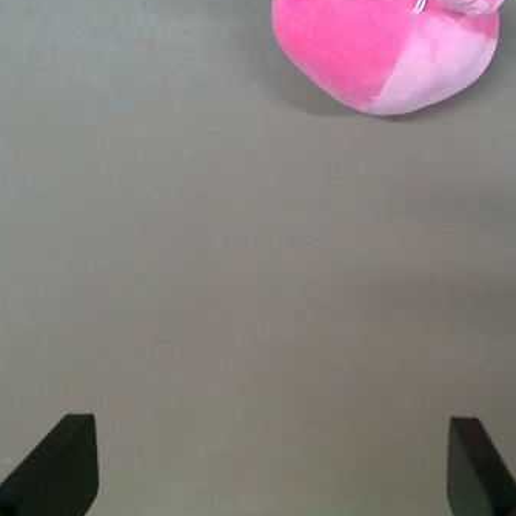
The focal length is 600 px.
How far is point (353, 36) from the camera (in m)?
0.428
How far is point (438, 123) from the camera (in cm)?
56.3
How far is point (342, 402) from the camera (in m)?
0.631
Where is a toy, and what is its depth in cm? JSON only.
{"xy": [384, 6], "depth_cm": 40.8}
